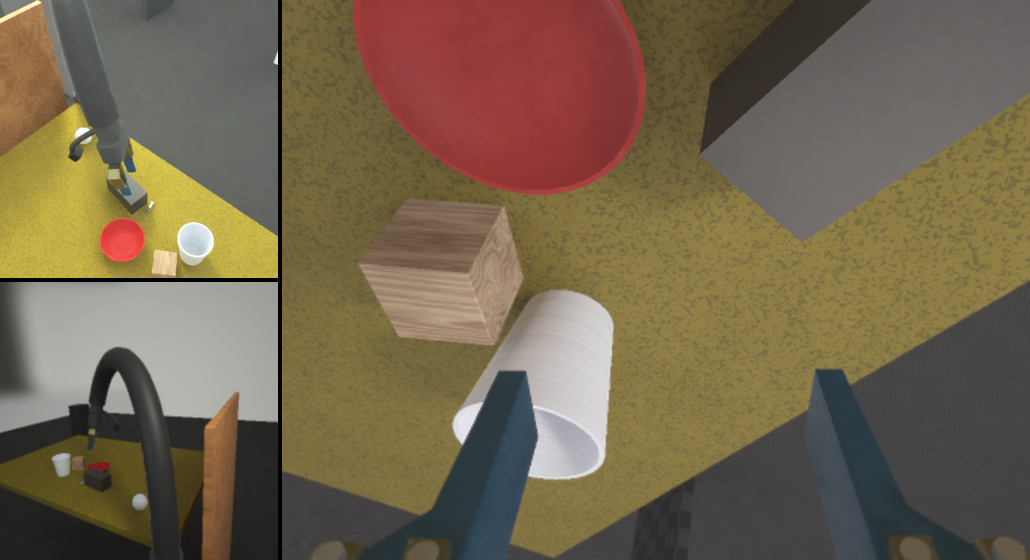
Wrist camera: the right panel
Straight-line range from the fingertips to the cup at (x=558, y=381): 7.3 inches.
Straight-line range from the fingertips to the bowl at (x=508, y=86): 7.7 inches.
